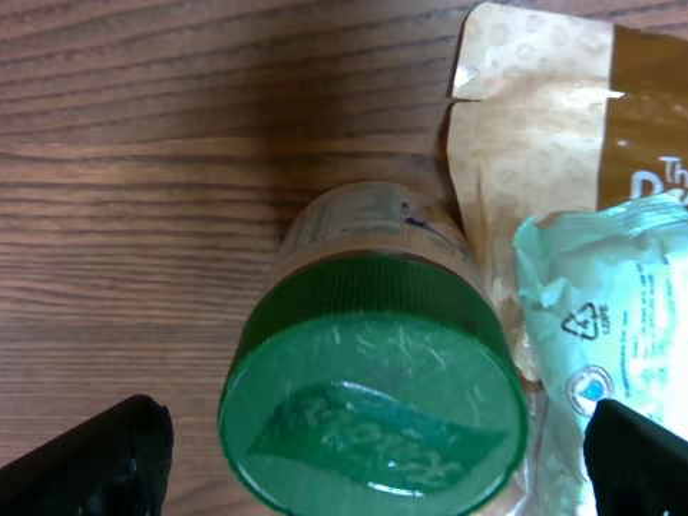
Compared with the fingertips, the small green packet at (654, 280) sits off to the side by 0.07 meters to the right.
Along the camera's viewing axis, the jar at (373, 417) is 0.09 meters out.
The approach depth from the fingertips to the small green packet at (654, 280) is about 0.03 meters.
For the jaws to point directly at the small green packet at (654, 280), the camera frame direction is up.
